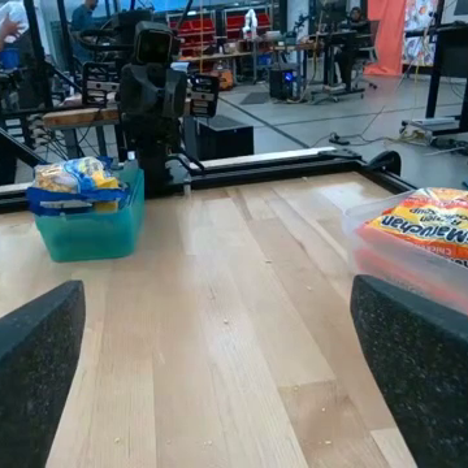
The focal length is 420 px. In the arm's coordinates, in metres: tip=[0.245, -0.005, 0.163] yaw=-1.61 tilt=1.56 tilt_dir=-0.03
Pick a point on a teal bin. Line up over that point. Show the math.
Teal bin: pixel (91, 228)
Spot straight below the gripper: below the image
Offset right in the image ≈ -0.127 m
Offset up in the image ≈ 0.403 m
Image right, in the arm's axes = (cos(yaw), sin(yaw)) = (cos(-1.61), sin(-1.61)) = (-0.039, -0.999)
Image up, in the arm's axes = (-sin(yaw), cos(yaw)) = (0.999, -0.039)
Move = offset right · image right + offset up · image up = -0.127 · (-0.039, -0.999) + 0.403 · (0.999, -0.039) = (0.408, 0.111) m
Target = tip + move = (0.245, -0.005) + (0.408, 0.111) = (0.653, 0.106) m
Distance to move = √(0.408² + 0.111²) = 0.423 m
Lined up before the move (within 0.02 m)? 0.423 ≥ 0.02, so no
